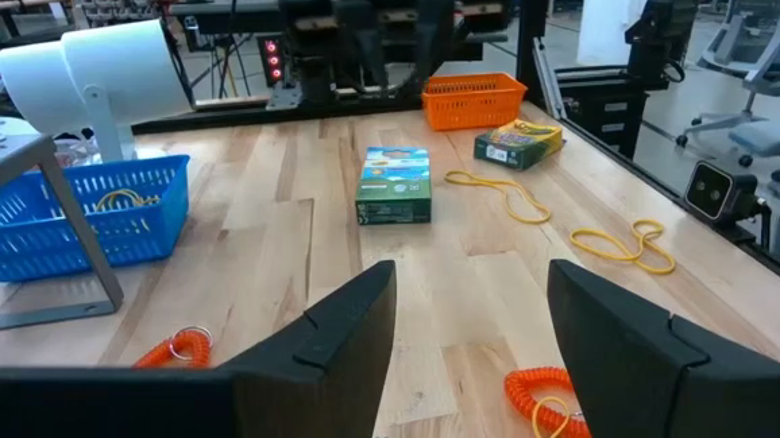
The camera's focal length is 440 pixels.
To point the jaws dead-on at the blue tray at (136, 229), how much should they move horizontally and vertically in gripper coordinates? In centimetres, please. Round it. Left by 26 centimeters, down by 9 centimeters.
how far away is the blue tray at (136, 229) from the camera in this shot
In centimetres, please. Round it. About 36 centimeters.
